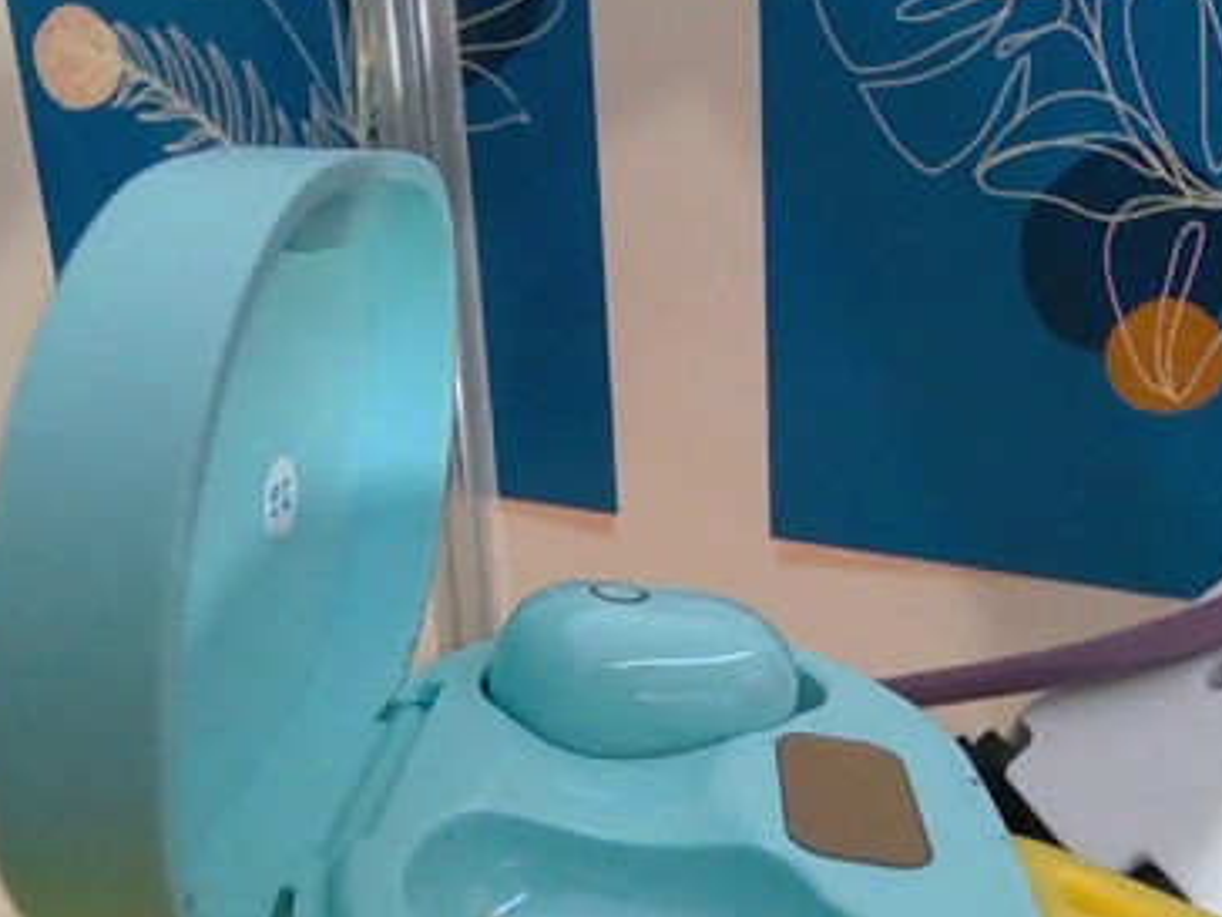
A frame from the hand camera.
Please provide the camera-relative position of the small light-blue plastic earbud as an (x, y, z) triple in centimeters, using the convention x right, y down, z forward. [-0.3, 1.6, 9.0]
